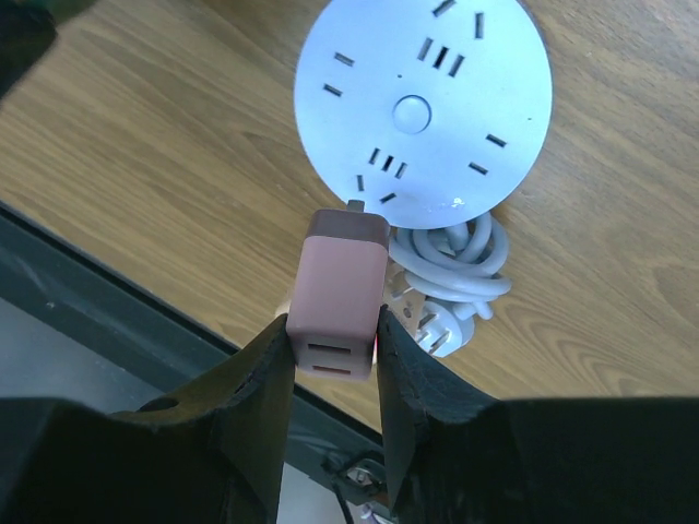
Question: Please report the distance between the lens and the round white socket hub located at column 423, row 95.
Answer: Around 6.4 inches.

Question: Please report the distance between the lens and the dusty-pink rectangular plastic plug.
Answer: Around 4.9 inches.

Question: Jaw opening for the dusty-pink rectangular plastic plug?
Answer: Around 1.0 inches.

